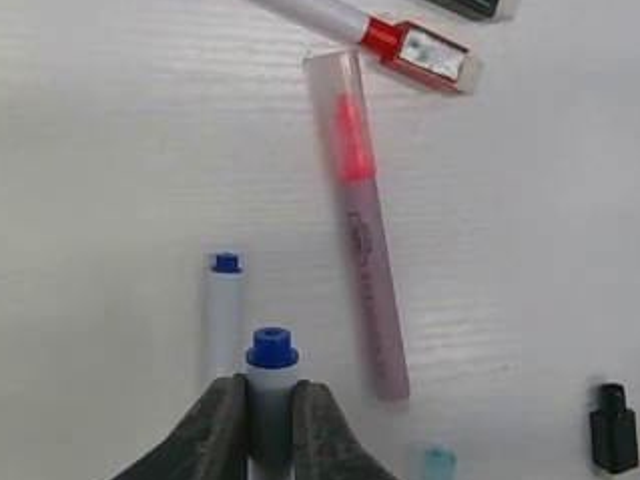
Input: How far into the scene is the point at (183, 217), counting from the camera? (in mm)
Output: 238 millimeters
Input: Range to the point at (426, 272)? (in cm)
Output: 26.7 centimeters
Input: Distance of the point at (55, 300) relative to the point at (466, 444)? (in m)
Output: 0.153 meters
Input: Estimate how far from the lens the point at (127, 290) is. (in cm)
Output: 23.5 centimeters
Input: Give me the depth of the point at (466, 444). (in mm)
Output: 282 millimeters
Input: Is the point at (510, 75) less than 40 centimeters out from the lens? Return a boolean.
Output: True
